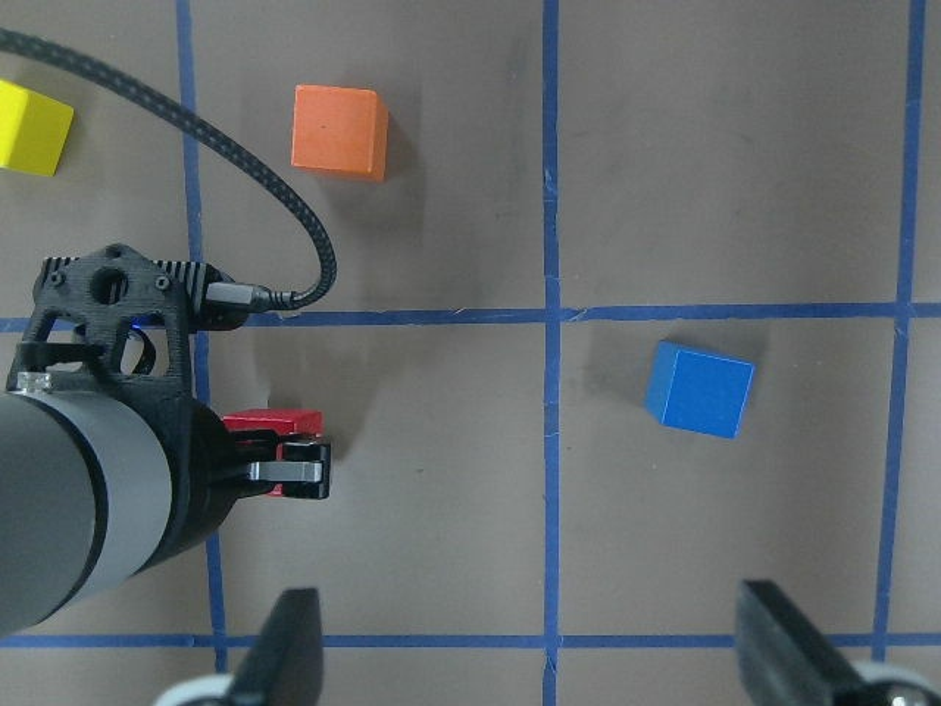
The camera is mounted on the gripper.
In gripper coordinates, the offset from the fingertips to the blue block is 126 mm right, 4 mm up and 265 mm forward.
